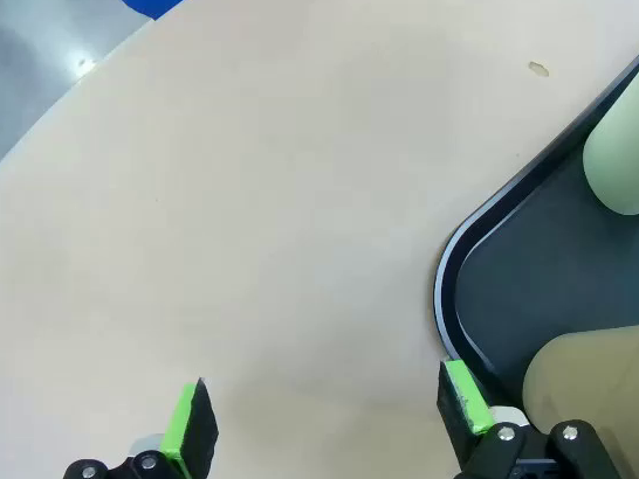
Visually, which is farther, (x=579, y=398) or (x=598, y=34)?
(x=598, y=34)

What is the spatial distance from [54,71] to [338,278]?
1848mm

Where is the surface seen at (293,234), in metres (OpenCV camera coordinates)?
(-0.016, -0.003, 0.255)

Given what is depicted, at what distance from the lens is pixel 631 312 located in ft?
0.703

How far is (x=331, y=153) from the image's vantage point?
26.1 cm

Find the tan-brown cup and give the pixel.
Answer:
(615,396)

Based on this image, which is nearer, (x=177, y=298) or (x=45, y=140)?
(x=177, y=298)

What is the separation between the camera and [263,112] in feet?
0.894

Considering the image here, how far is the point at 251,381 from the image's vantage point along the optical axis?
244 millimetres

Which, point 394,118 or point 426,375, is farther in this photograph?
point 394,118

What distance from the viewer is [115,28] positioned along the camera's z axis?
1.475m

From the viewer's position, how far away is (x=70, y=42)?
4.921ft

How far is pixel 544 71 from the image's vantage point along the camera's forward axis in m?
0.251

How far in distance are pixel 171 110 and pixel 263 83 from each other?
7.0 centimetres

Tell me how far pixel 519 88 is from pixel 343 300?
0.183 metres

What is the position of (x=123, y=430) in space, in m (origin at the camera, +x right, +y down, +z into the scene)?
(-0.134, 0.130, 0.248)

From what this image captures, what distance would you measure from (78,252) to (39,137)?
4.72 inches

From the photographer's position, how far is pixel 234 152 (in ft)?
0.886
